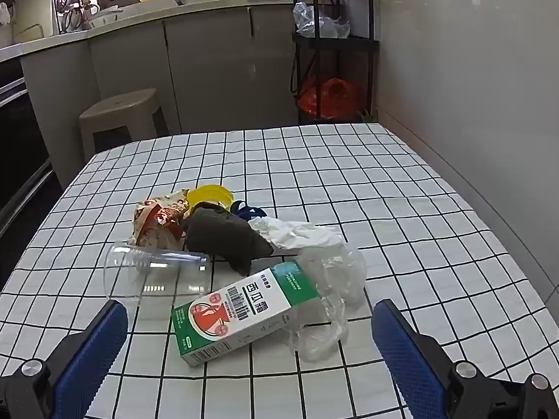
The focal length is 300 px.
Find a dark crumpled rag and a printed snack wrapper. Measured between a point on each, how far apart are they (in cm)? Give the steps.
Dark crumpled rag: pixel (223, 240), depth ≈ 29.3 cm
Printed snack wrapper: pixel (159, 220), depth ≈ 28.8 cm
Gap in the image plane ≈ 6.6 cm
Depth gap = 29.3 - 28.8 = 0.5 cm
Distance = √(gap in the image plane² + depth gap²) = √(6.6² + 0.5²) = 6.6 cm
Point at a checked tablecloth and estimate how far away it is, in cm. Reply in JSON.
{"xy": [421, 206], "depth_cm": 38.2}
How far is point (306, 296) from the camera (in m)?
0.23
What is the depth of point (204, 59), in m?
1.10
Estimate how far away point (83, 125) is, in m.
0.93
